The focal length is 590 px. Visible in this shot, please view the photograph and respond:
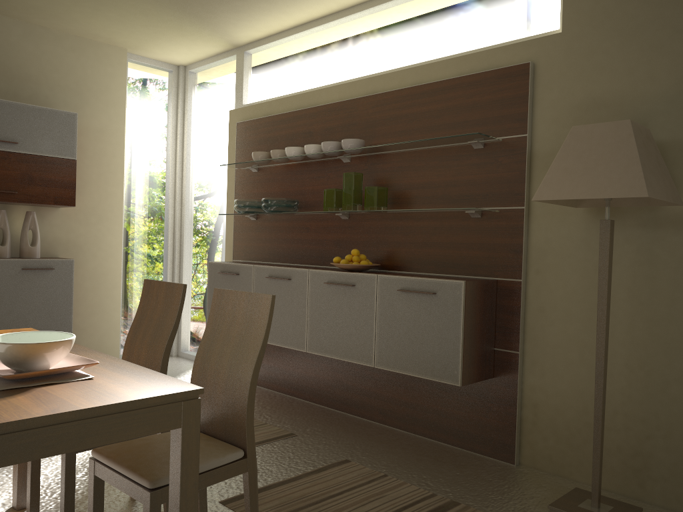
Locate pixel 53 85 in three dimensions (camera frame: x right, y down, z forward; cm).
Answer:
(-250, -148, 513)

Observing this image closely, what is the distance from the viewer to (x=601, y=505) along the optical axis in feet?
9.03

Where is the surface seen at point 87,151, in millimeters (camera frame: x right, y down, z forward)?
(-2300, -952, 5360)

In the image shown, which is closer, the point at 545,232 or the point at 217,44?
the point at 545,232

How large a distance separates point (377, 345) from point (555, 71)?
6.08 feet

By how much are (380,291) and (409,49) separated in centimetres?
173

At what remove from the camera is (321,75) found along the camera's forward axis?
15.4 ft

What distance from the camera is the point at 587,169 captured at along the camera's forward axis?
102 inches

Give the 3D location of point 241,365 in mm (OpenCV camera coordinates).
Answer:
(-363, 399, 2150)

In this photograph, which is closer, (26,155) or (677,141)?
(677,141)

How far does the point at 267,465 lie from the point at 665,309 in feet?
7.13

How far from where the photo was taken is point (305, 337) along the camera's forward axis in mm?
4041

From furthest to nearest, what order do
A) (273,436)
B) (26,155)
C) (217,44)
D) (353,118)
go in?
1. (217,44)
2. (26,155)
3. (353,118)
4. (273,436)

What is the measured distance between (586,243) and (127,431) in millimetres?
2464

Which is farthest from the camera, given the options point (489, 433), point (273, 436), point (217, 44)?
point (217, 44)

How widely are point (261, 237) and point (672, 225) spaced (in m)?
3.09

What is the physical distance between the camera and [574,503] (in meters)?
2.77

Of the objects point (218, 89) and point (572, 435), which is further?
point (218, 89)

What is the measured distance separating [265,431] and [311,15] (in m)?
3.13

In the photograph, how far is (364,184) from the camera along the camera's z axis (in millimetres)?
4135

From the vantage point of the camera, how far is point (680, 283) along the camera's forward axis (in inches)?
109

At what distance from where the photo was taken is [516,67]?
10.9ft

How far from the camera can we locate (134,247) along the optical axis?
583cm
